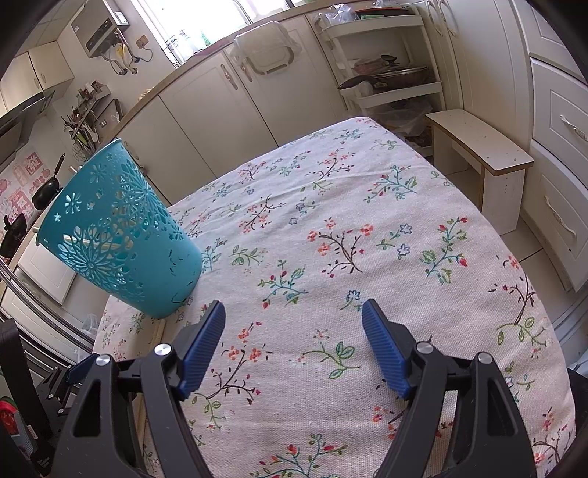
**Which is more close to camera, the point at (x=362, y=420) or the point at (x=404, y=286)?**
point at (x=362, y=420)

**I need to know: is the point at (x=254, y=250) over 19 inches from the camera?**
No.

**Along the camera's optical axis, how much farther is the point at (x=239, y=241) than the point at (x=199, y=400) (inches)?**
4.1

